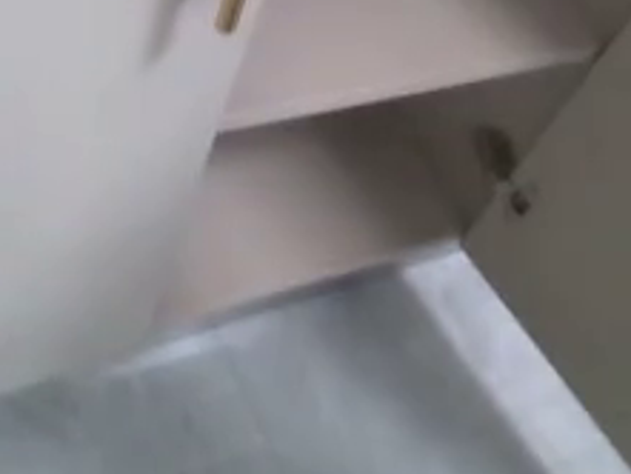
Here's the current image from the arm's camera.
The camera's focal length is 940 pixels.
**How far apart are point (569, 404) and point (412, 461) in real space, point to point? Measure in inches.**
8.5 inches

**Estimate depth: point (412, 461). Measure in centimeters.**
97.3 centimeters

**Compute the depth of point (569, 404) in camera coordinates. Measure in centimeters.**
107.4 centimeters

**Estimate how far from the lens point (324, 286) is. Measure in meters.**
1.026 meters

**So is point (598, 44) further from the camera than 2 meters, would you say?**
no

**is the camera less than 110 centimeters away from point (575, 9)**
yes

